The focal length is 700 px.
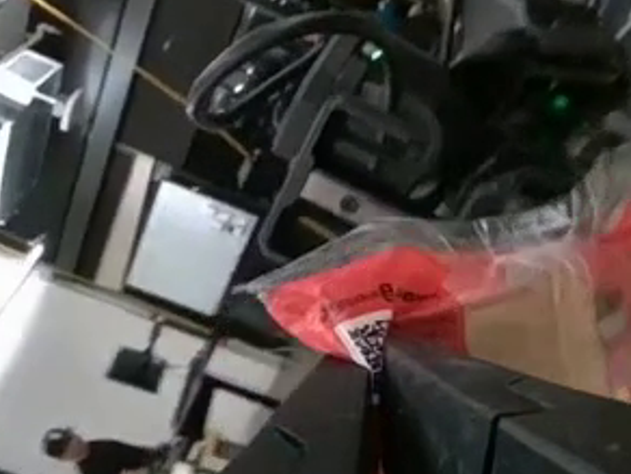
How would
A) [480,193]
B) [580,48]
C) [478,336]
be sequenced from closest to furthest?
[478,336] → [480,193] → [580,48]

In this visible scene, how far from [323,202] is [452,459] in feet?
0.571

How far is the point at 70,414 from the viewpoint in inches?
111.55

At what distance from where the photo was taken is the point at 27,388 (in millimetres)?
2861

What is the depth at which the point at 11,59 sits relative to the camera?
285.3 cm

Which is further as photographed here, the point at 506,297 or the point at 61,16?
the point at 61,16

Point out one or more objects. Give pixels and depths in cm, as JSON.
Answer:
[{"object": "popcorn bag", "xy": [370, 356], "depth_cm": 9.6}]

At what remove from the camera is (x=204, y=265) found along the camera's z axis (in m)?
3.136

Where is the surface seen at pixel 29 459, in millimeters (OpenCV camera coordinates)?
(-1125, 875, 2700)

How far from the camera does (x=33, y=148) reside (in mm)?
2978

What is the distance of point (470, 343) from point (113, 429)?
295.6cm

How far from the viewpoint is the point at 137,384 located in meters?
2.894

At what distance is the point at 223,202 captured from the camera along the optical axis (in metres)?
3.074

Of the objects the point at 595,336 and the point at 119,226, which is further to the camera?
the point at 119,226

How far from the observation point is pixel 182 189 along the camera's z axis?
3064 millimetres

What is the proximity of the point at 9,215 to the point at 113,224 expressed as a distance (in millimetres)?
485

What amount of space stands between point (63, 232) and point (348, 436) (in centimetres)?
330.5

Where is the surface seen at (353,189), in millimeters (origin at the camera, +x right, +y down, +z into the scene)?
(13, -16, 239)
